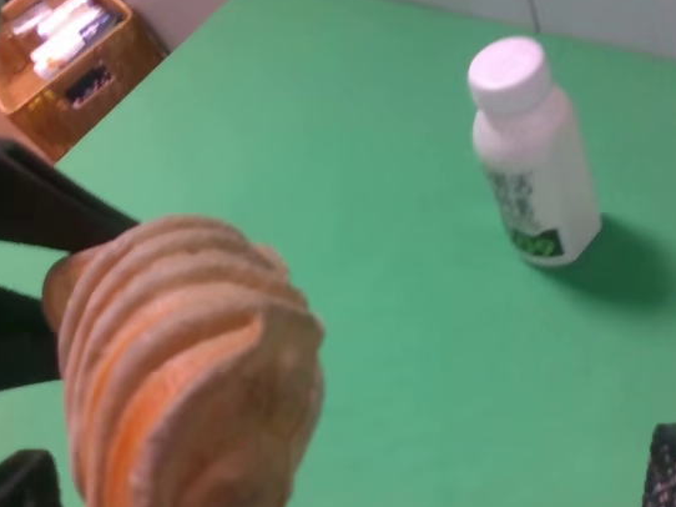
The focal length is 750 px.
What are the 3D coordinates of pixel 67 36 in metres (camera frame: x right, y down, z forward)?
(-0.534, -0.427, 1.509)

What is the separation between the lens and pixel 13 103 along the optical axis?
4.637 feet

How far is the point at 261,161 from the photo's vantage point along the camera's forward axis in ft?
2.28

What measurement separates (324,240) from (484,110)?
21.0cm

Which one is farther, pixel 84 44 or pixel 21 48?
pixel 21 48

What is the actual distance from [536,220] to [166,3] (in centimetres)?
95.4

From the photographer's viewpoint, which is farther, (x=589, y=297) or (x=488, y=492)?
(x=589, y=297)

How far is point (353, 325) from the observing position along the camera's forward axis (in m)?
0.53

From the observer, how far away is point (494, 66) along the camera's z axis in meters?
0.41

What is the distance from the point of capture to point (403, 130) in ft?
2.12

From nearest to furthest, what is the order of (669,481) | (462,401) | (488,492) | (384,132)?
(669,481)
(488,492)
(462,401)
(384,132)

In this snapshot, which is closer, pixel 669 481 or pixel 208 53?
pixel 669 481

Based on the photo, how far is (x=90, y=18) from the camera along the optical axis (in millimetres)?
1518

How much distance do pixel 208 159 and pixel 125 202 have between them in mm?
94

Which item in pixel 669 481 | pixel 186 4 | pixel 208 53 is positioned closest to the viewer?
pixel 669 481

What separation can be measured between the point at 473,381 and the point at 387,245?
140 mm

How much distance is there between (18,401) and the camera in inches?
24.35

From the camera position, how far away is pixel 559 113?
0.42 m

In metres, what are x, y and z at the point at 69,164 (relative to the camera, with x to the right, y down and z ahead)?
(-0.291, -0.096, 0.820)

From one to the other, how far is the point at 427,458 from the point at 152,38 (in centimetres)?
118.5

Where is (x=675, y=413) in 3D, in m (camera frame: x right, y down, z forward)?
(0.183, 0.087, 0.411)

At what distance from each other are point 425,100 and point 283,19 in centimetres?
25.6

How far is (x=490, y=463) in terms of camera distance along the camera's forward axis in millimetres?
433
